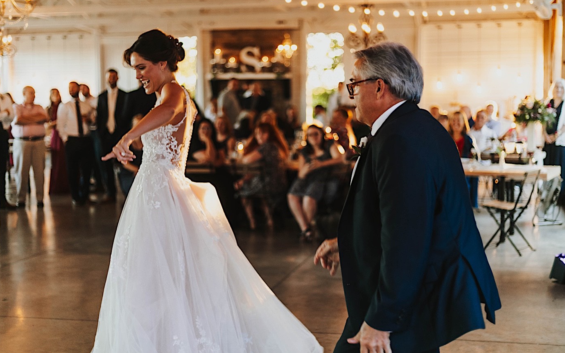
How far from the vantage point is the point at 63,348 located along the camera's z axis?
3928mm

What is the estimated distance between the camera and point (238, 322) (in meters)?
3.36

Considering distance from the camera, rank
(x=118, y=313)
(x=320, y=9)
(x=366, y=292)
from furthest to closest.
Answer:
(x=320, y=9) → (x=118, y=313) → (x=366, y=292)

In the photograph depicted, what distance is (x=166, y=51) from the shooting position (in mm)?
3319

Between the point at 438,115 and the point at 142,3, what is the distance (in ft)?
32.5

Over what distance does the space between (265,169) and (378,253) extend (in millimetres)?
5868

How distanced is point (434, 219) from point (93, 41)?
1960 cm

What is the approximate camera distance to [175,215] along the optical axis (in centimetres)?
331

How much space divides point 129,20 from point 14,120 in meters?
9.99

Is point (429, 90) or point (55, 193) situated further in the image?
point (429, 90)

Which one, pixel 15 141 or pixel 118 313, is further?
pixel 15 141

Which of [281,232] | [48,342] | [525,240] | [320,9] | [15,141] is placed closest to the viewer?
[48,342]

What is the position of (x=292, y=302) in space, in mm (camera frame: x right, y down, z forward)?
(70, 880, 4861)

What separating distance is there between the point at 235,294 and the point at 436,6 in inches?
632

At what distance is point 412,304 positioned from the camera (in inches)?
71.7

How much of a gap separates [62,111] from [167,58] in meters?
7.43

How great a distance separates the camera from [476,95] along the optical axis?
17.8 m

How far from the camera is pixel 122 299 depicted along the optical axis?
3108mm

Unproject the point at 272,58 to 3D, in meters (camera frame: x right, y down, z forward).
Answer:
(-0.28, -3.17, 18.57)

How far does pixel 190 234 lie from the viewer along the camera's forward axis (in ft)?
11.0

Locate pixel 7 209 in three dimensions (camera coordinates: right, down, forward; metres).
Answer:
(-3.80, 0.45, 9.63)

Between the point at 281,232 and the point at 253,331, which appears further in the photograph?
the point at 281,232

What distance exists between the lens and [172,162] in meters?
3.47
